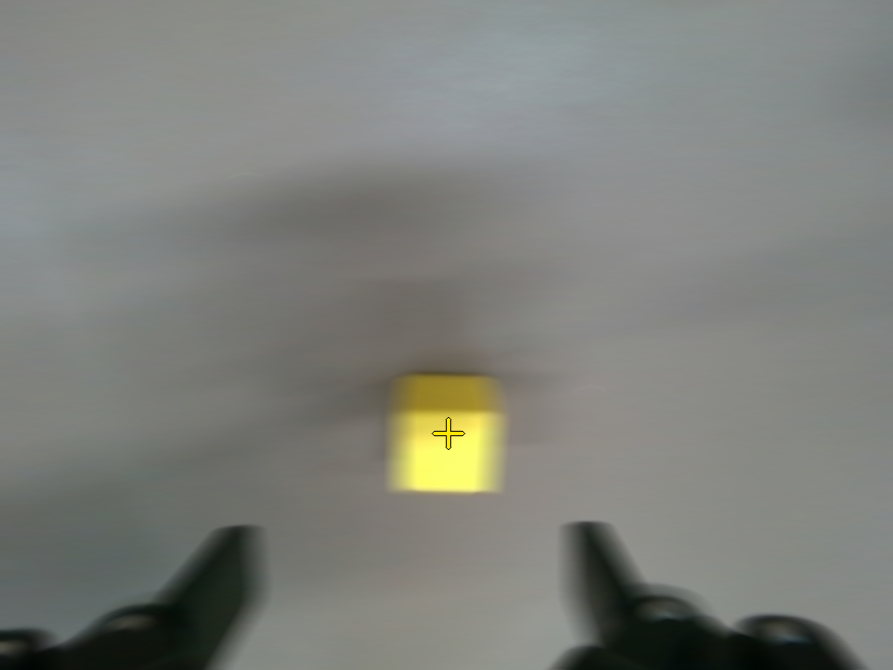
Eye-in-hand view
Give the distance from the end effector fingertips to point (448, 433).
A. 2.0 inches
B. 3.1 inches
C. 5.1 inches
C
